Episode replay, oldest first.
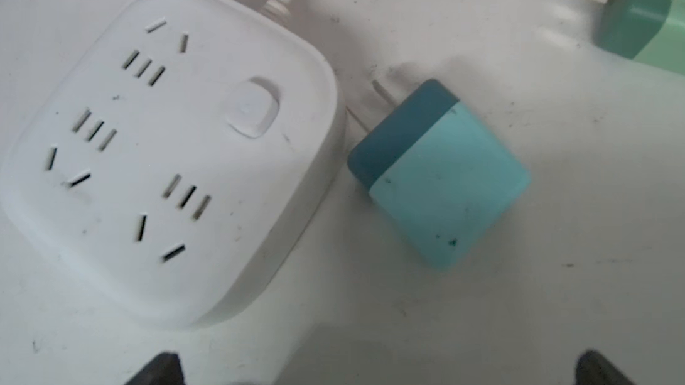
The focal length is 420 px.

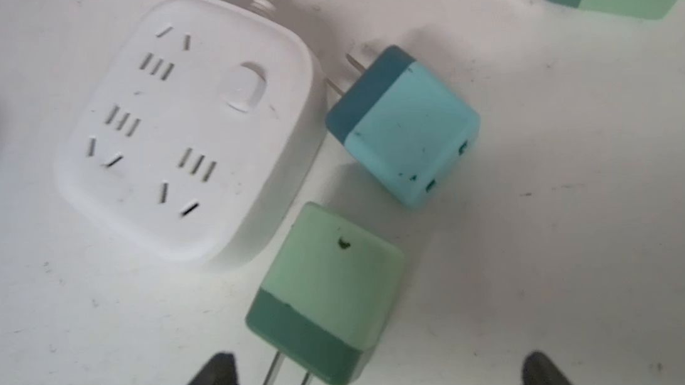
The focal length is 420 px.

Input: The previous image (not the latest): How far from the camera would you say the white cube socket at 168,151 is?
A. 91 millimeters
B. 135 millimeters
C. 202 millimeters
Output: B
